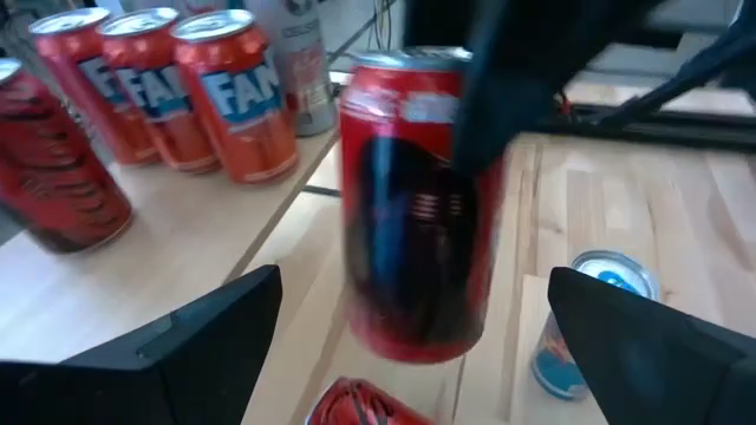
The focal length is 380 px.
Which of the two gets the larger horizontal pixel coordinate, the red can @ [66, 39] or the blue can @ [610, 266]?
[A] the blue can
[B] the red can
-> [A] the blue can
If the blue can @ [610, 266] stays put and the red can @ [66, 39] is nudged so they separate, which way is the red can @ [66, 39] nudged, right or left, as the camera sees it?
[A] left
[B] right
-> [A] left
